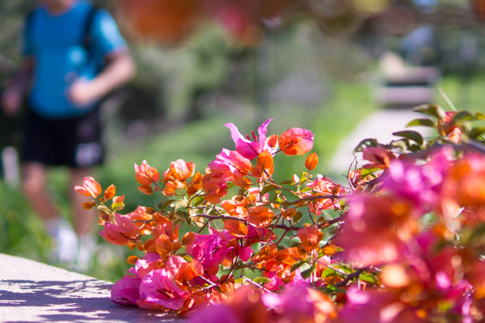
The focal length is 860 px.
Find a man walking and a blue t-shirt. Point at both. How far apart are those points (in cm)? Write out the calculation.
Man walking: at (65, 97), depth ≈ 461.4 cm
Blue t-shirt: at (67, 55), depth ≈ 459.2 cm
Difference across the image ≈ 22.3 cm
Depth difference = 461.4 − 459.2 = 2.2 cm
Total distance = √(difference across the image² + depth difference²) = √(22.3² + 2.2²) = 22.4 cm
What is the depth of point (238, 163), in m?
2.593
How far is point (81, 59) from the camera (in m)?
4.614
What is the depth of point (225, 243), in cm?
264.5
